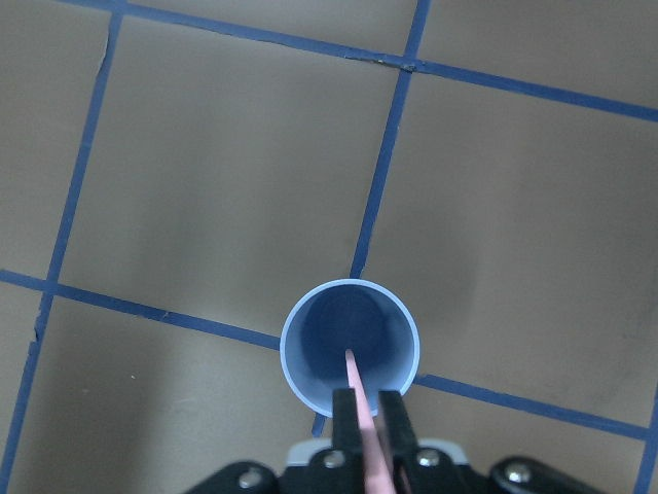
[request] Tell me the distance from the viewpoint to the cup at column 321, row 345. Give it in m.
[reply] Roughly 0.365 m from the viewpoint.
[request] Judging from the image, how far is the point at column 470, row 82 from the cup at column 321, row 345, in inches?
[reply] That's roughly 9.2 in.
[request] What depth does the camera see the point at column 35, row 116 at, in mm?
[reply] Depth: 395 mm.
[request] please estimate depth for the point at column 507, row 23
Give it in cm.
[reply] Maybe 37.1 cm.
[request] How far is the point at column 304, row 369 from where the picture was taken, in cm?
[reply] 30.2 cm.
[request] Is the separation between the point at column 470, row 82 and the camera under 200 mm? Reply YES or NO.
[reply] NO
